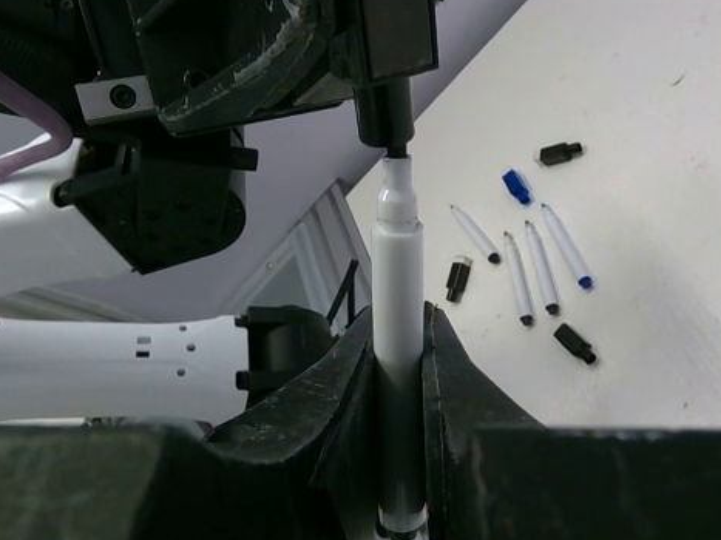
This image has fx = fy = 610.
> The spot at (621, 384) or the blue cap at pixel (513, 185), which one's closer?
The spot at (621, 384).
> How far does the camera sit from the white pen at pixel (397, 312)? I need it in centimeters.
10.7 centimeters, roughly.
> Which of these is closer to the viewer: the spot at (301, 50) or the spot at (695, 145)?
That would be the spot at (301, 50).
